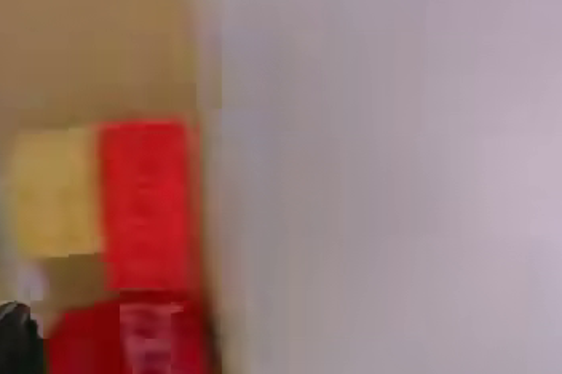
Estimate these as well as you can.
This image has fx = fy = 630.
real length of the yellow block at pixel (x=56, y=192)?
0.048 m.
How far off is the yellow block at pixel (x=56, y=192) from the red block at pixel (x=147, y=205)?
0.033 m.
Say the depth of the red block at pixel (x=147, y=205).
0.233 m.
